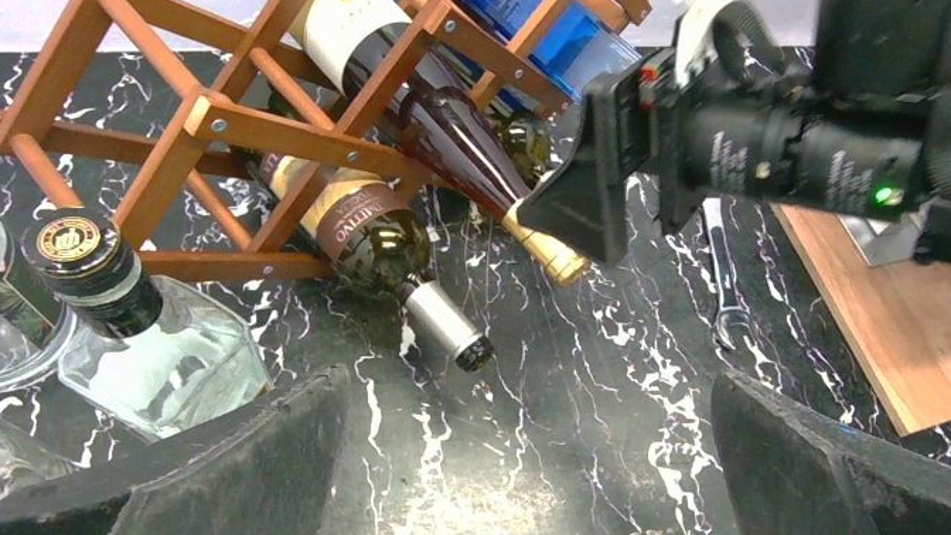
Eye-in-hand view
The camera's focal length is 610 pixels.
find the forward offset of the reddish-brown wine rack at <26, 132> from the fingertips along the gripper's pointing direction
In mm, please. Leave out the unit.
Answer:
224
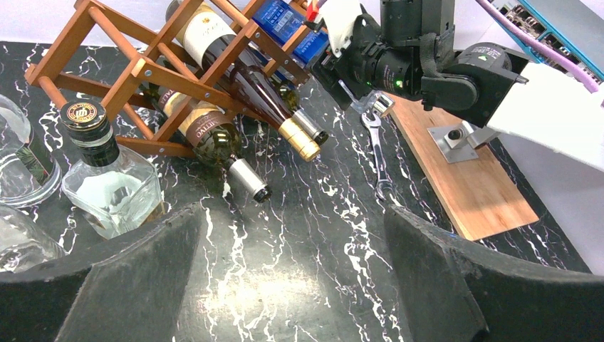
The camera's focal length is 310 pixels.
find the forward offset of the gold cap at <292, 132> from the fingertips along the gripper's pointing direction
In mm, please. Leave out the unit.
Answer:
241
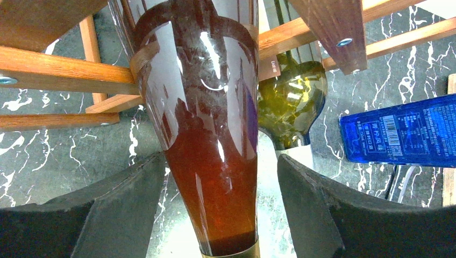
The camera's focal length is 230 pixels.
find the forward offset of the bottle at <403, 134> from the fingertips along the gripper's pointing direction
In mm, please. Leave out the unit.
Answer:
55
